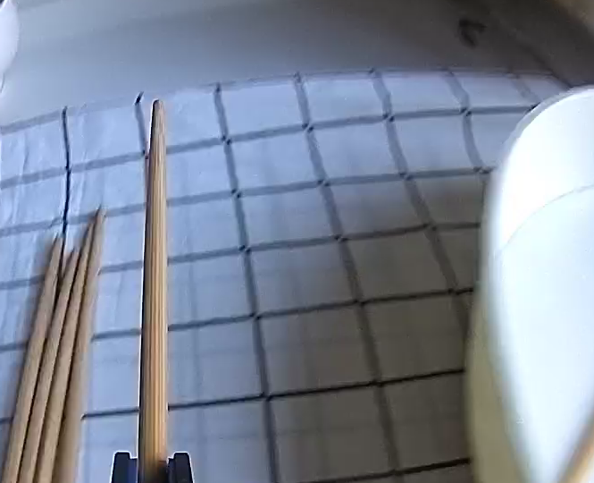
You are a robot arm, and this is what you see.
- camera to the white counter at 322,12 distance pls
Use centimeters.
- Depth: 44.2 centimeters.
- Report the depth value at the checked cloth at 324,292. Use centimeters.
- Somewhere near 25.0 centimeters.
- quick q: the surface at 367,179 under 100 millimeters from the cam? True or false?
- false
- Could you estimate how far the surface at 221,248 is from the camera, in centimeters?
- I'd estimate 26.6 centimeters.
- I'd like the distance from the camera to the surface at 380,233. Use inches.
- It's about 10.8 inches away.
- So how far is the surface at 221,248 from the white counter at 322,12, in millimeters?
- Around 273 millimeters.
